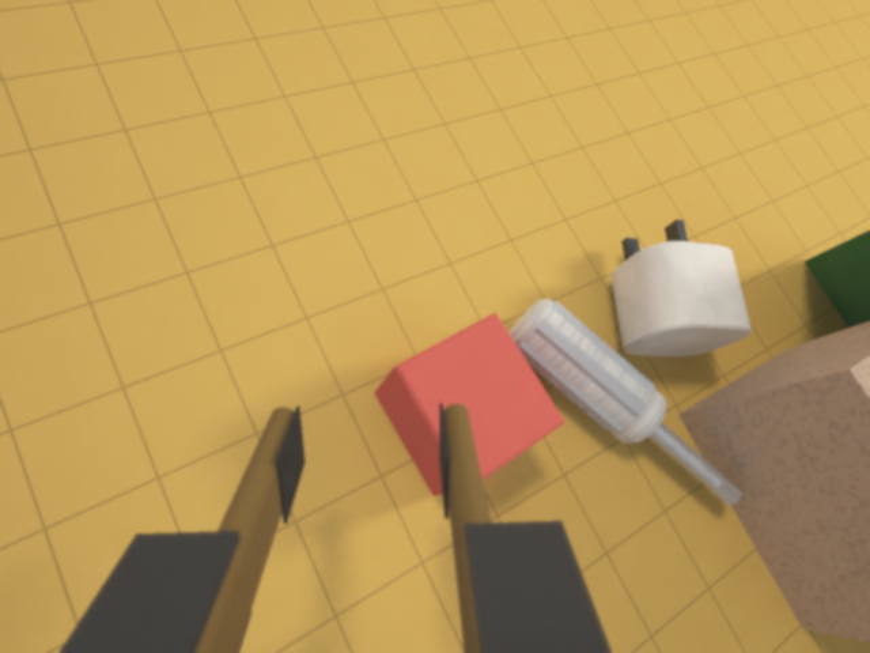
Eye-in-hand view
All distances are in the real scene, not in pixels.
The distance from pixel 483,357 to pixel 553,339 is 0.041 meters.
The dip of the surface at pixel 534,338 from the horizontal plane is 53 deg.
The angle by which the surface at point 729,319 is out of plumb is 88 deg.
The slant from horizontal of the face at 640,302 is 88 deg.
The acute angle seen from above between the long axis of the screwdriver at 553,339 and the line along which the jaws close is 40 deg.
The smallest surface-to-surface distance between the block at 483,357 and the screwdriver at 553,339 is 0.014 meters.
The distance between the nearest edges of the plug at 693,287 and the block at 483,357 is 0.062 meters.
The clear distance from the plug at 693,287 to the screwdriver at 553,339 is 0.010 meters.
